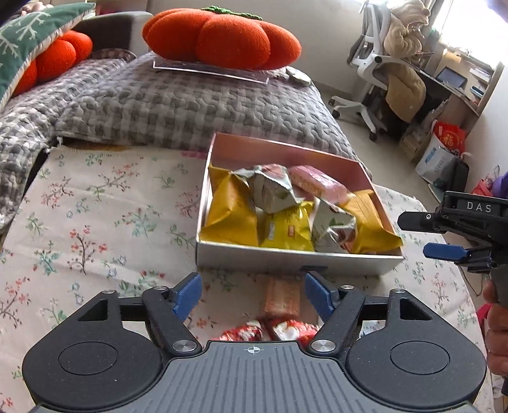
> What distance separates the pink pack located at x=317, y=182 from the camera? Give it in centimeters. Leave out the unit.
31.1
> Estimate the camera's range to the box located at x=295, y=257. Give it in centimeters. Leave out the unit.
22.8
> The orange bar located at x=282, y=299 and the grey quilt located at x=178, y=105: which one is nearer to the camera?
orange bar
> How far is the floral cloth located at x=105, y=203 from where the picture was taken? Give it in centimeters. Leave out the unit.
25.0
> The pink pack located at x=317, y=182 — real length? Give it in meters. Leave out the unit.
0.099
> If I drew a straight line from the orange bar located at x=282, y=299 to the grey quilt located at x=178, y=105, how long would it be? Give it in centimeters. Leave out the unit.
31.1
